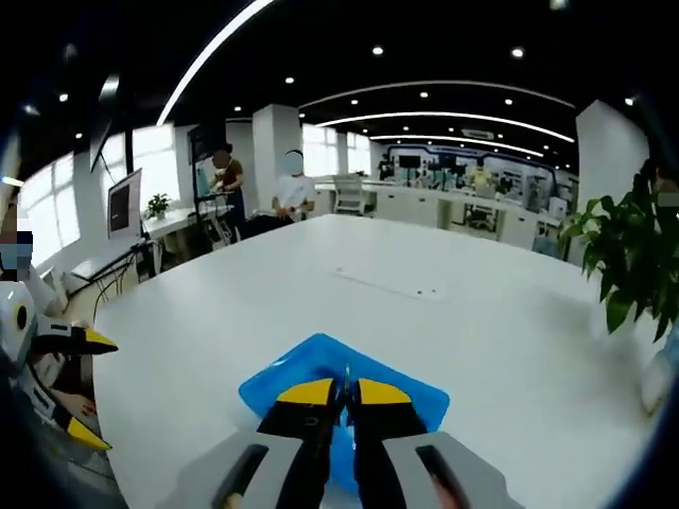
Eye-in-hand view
farther target (the spot at pixel (239, 182), the spot at pixel (210, 333)): The spot at pixel (239, 182).
which farther the spot at pixel (342, 130) vs the spot at pixel (456, 328): The spot at pixel (342, 130).
the spot at pixel (459, 120) observed depth: 337.8 cm.
the spot at pixel (468, 339) z distance from camera: 31.0 cm.
viewer distance to the spot at pixel (168, 351): 27.7 cm.
true distance the spot at pixel (468, 339) to the spot at pixel (210, 333): 43.6 cm.
